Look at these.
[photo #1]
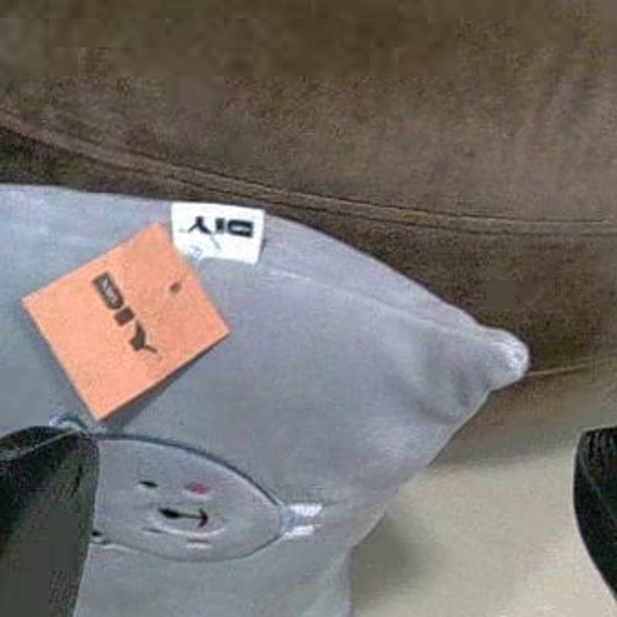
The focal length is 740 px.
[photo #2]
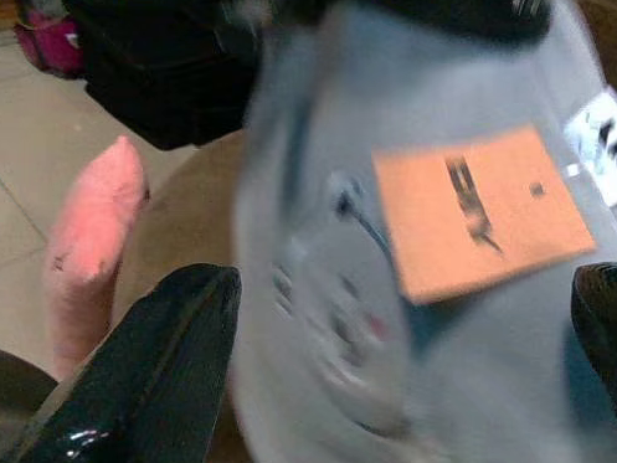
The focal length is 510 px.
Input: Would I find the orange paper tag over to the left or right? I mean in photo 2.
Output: Right
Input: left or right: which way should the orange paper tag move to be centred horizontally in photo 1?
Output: Right
